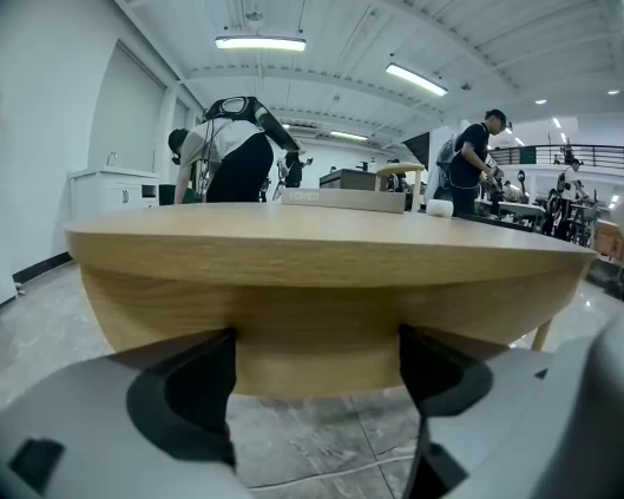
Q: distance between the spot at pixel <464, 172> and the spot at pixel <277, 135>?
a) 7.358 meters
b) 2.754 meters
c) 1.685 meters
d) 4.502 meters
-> c
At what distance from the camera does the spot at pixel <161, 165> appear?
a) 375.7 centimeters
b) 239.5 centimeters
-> b
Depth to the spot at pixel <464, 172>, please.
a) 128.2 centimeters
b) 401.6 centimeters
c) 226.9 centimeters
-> a
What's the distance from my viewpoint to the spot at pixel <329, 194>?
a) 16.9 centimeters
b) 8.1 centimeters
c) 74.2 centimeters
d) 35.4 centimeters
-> d
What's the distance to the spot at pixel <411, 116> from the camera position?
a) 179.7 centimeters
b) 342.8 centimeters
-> b
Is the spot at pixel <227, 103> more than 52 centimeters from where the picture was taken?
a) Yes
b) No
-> a
